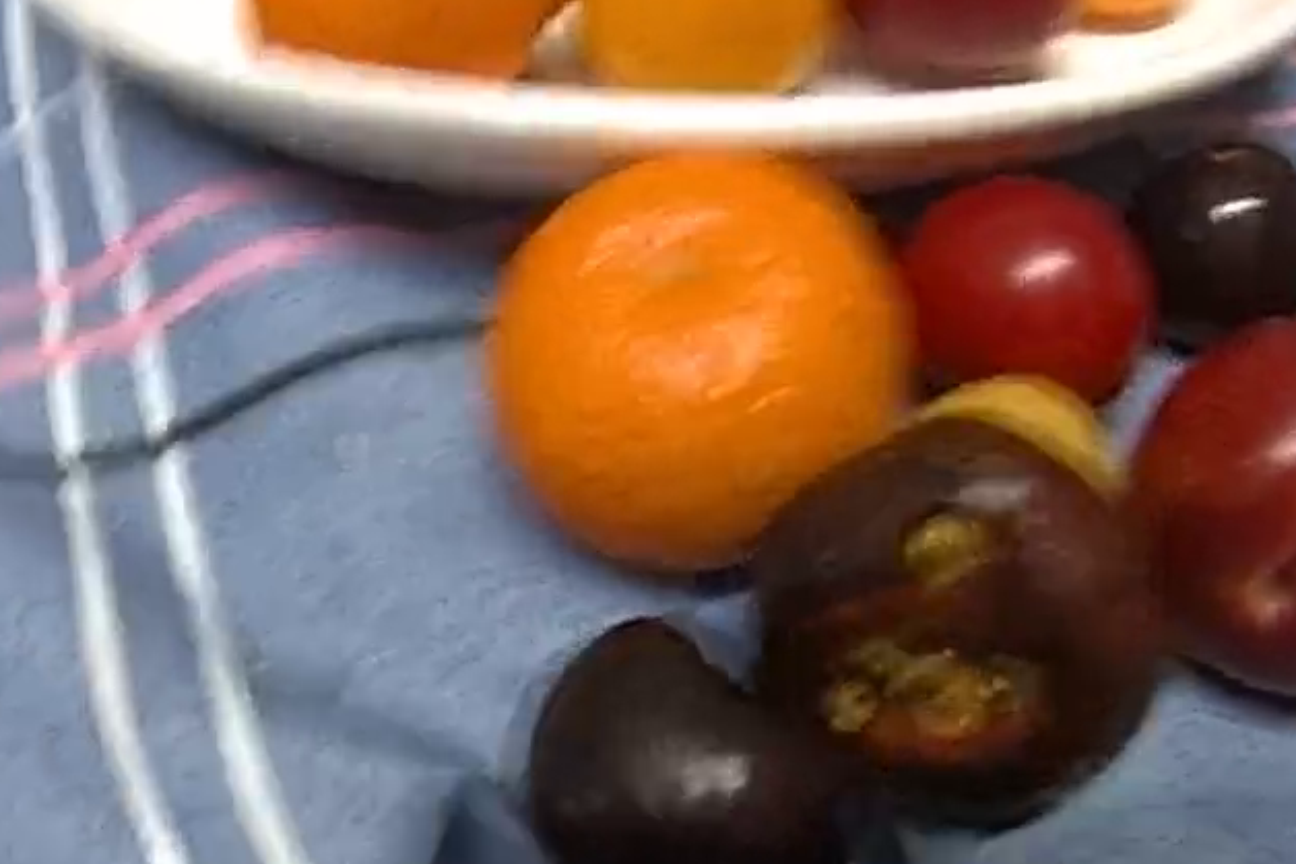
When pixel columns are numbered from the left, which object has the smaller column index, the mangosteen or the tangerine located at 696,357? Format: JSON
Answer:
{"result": "the tangerine"}
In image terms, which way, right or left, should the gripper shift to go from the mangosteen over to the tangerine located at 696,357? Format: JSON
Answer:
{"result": "left"}
